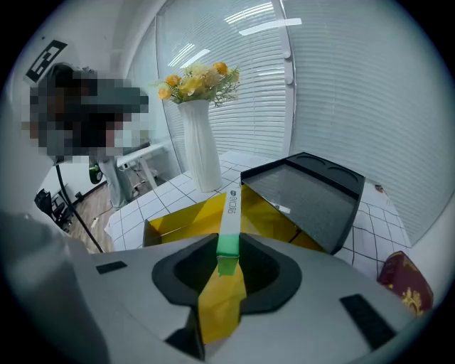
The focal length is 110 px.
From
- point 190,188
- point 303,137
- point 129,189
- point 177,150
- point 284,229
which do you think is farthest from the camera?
point 129,189

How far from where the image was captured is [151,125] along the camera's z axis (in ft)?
4.094

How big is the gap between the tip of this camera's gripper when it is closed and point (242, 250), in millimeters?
28

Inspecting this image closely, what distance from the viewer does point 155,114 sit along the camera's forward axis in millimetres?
1024

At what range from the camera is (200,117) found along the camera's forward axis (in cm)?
22.0

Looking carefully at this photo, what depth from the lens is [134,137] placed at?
2.080 m

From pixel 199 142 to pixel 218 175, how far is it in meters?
0.104

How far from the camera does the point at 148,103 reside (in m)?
1.058

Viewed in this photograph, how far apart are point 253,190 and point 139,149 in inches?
76.40

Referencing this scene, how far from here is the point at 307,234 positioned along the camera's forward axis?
11.0 centimetres

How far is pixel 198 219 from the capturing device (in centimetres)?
21.1

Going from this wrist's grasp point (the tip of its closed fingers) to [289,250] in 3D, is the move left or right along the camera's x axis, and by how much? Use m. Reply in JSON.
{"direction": "right", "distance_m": 0.049}

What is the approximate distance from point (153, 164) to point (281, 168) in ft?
8.366

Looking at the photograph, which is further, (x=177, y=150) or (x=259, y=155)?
(x=177, y=150)

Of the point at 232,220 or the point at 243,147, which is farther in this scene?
the point at 243,147

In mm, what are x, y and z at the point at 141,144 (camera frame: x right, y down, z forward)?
(-1415, -586, 1397)

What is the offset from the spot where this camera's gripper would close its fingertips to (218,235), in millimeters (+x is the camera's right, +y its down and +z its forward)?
(-4, 4, -2)

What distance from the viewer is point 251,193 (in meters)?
0.244

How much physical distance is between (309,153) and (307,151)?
0.042 ft

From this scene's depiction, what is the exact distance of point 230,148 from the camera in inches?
25.42

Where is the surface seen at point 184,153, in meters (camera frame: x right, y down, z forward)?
(-0.441, -0.274, 1.020)

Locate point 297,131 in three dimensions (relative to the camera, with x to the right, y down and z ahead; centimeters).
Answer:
(28.3, -20.6, 37.5)

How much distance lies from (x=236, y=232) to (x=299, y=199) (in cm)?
12.9

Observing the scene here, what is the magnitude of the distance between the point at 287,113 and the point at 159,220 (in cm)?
52.6

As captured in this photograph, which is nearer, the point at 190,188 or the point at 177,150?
the point at 190,188

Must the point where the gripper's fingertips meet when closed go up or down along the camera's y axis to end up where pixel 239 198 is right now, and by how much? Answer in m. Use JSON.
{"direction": "up", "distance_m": 0.029}

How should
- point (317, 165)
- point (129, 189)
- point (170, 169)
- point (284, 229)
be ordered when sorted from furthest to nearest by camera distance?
point (129, 189), point (170, 169), point (317, 165), point (284, 229)
